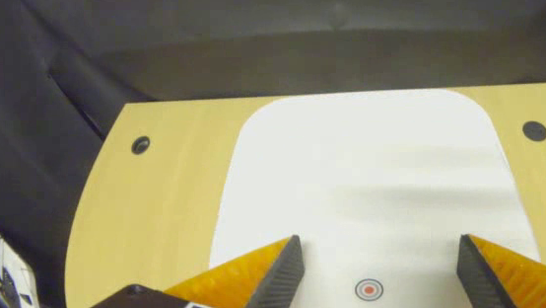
Depth of the point at column 512, row 38 from the viewer, in m? Round it. Leave out the unit.
0.40

How far would I have to move to get from the point at column 512, row 38 to the point at column 301, row 146 in a straight line, in m? Round it. Leave out the unit.
0.48

Depth estimate for the point at column 513, row 238, please. I need it in m. Round it. Leave out the unit.
0.14

Judging by depth only, is the point at column 525, row 73 nearer to the viewer than the lid at column 365, row 185? (Y/N)
N

Is the point at column 187, row 29 farther from the camera than the point at column 495, row 203, or is it the other way around?
point at column 187, row 29

From this vantage point, how far off is the point at column 225, row 79, in m? Round it. Leave out the unit.
0.68

